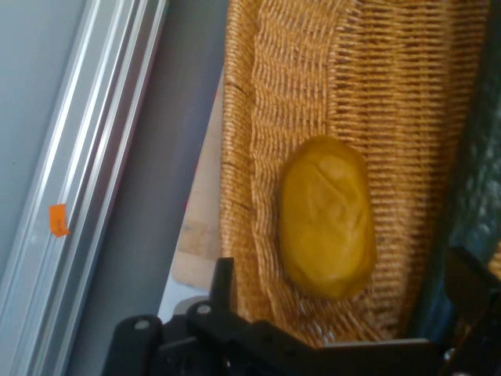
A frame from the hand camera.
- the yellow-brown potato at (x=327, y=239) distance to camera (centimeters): 24
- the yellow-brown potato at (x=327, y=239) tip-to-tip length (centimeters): 9
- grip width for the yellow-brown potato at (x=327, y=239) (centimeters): 5
